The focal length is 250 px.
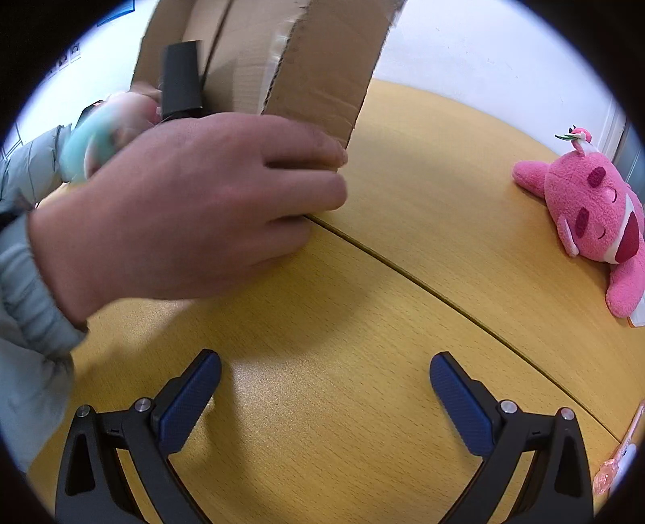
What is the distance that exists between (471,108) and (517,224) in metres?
0.660

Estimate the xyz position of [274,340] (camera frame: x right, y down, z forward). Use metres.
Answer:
(-0.026, 0.032, 0.126)

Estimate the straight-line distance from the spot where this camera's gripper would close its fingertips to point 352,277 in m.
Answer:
0.046

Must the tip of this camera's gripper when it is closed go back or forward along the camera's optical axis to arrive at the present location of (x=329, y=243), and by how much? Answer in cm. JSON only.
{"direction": "forward", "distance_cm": 3.9}

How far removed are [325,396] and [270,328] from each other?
4.7 cm

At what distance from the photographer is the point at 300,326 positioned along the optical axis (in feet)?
0.432

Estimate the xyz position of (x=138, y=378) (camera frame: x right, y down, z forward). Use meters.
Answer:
(-0.110, 0.059, 0.107)

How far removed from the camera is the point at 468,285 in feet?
0.481

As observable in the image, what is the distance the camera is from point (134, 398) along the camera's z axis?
3.92 inches

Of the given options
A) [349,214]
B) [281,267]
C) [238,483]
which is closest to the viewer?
[238,483]

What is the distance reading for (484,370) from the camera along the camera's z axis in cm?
11.2

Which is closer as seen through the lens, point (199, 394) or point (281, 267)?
point (199, 394)

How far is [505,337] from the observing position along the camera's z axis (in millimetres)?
123

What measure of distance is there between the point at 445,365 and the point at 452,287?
7.0cm

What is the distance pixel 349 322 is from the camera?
0.436 ft

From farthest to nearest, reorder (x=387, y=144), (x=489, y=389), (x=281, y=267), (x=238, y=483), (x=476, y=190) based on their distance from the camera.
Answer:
(x=387, y=144)
(x=476, y=190)
(x=281, y=267)
(x=489, y=389)
(x=238, y=483)

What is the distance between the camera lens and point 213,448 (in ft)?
0.296

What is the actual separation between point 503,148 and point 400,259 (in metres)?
0.408

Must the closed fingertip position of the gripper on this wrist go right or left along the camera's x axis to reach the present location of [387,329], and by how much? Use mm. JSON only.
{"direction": "right", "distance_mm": 34}

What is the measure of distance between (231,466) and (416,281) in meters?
0.149

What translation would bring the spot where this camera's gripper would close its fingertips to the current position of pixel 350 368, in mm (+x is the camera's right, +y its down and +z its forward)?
(12, 8, -11)

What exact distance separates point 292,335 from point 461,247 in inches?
5.46

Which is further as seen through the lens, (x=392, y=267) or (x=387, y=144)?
(x=387, y=144)

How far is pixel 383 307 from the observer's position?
138 mm

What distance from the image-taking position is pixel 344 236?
173mm

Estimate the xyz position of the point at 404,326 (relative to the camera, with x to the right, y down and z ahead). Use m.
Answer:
(0.045, 0.026, 0.131)

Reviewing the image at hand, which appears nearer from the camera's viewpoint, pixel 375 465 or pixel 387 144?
pixel 375 465
